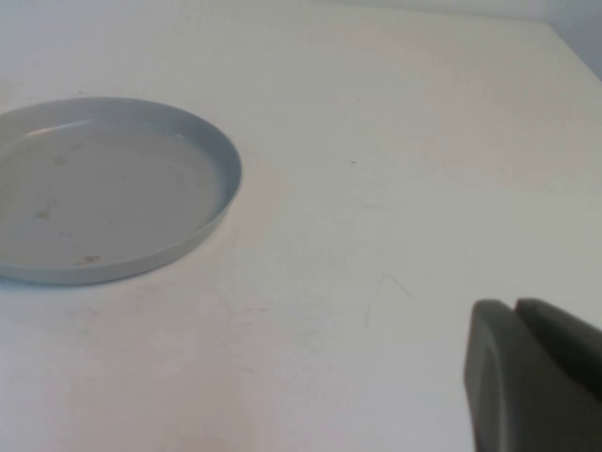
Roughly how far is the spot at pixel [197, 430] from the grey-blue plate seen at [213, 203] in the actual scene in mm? 158 mm or so.
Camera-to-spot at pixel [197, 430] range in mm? Roughly 248 mm.
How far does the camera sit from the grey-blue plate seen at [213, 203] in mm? Approximately 366 mm.
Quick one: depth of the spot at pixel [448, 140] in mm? 469 mm from the camera.
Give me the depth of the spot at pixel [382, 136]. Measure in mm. Roughly 466 mm from the viewpoint.
